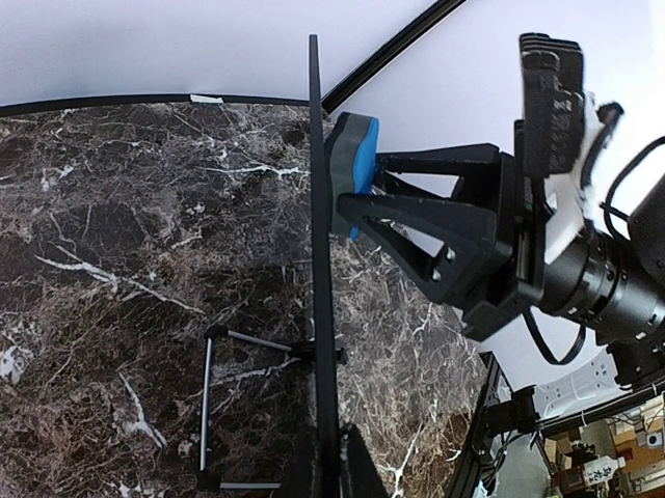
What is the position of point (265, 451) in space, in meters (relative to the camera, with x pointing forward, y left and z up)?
(0.303, 0.056, -0.194)

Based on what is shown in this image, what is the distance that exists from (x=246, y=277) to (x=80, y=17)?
344mm

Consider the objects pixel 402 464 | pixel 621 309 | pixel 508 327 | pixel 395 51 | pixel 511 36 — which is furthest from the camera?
pixel 508 327

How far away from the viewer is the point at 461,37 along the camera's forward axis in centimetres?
62.2

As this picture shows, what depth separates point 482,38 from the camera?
0.600m

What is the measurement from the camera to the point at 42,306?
22.3 cm

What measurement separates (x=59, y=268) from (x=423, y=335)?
0.548 m

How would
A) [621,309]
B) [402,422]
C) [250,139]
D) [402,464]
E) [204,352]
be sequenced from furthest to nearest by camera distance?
[250,139]
[402,422]
[402,464]
[204,352]
[621,309]

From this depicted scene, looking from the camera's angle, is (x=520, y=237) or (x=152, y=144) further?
(x=152, y=144)

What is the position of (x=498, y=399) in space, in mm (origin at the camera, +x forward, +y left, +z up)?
(686, -393, -337)

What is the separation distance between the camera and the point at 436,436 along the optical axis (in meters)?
0.489

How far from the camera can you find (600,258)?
148 millimetres

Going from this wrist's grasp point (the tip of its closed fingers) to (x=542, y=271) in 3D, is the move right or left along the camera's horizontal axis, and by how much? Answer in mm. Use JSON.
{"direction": "right", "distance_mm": 94}

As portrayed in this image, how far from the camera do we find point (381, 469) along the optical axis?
385mm

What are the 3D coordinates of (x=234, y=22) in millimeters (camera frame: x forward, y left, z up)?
(406, 121, 309)

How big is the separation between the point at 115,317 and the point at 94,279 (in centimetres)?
3.9

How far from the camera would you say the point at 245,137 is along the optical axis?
0.513 metres

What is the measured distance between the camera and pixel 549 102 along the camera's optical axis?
9.7cm

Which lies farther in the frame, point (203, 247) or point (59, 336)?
point (203, 247)

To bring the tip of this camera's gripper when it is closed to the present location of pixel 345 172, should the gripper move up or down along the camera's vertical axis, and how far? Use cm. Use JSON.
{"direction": "up", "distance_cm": 9.0}

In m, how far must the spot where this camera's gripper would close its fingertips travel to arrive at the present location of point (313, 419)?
0.297

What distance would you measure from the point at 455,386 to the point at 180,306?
510 mm

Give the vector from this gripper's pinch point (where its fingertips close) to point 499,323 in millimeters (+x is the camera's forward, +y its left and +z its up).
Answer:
(65, -83, 18)

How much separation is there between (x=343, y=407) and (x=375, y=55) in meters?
0.706

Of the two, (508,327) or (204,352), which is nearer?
(204,352)

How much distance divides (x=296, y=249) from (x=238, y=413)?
234mm

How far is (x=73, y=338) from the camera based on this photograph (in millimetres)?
232
